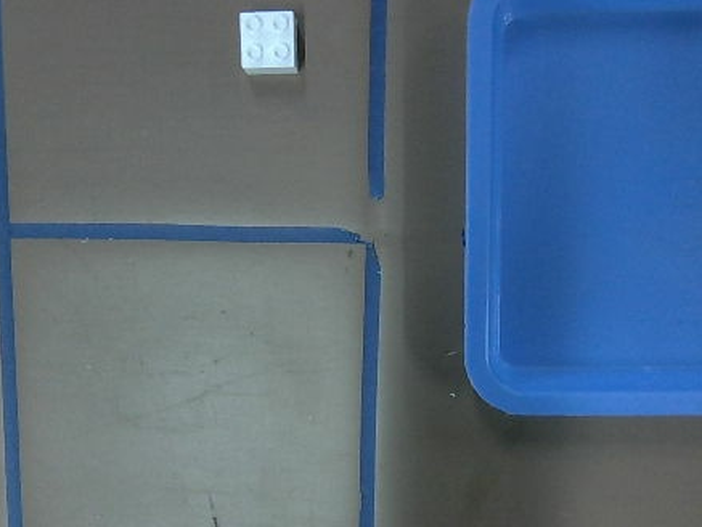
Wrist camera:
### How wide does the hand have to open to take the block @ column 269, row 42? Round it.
4 cm

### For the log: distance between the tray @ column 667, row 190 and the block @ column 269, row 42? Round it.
26 cm

